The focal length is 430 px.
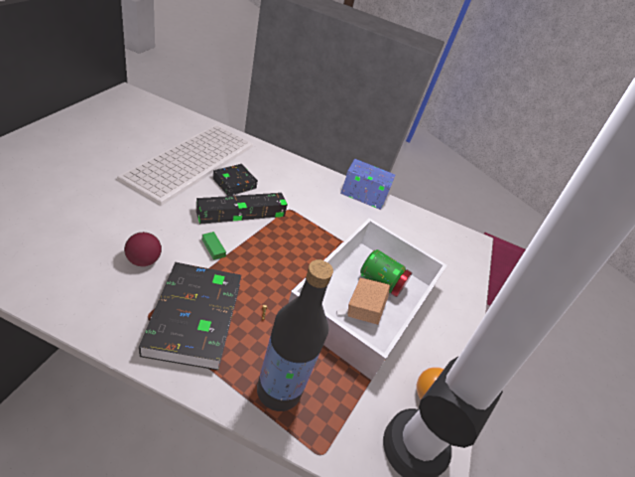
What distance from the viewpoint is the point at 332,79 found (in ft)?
6.298

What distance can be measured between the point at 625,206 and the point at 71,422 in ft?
5.336

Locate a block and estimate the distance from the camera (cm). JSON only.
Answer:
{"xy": [213, 245], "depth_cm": 88.0}

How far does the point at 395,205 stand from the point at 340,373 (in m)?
0.554

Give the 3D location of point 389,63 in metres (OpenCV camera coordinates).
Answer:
(0.303, -0.738, 1.790)

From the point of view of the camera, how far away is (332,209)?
109.0 centimetres

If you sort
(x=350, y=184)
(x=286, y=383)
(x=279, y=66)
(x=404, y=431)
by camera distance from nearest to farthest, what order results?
(x=286, y=383), (x=404, y=431), (x=350, y=184), (x=279, y=66)

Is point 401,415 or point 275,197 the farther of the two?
point 275,197

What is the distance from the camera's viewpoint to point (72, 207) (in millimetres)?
894

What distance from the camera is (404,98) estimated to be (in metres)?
1.855

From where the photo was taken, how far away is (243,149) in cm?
117.1

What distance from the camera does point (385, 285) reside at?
85.0 centimetres

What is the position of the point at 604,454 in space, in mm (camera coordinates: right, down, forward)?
(1194, 897, 1767)

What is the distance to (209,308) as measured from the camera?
0.753 m

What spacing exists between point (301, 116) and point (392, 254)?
1.305 metres

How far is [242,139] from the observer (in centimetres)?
119.9

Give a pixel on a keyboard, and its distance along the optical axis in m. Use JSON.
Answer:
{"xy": [185, 164], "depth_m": 1.060}

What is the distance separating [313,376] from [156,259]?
1.200 feet

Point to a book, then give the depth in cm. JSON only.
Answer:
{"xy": [191, 317], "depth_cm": 73.2}

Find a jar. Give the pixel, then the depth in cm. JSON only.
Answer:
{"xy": [386, 271], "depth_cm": 87.6}

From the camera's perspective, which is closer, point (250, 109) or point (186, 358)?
point (186, 358)
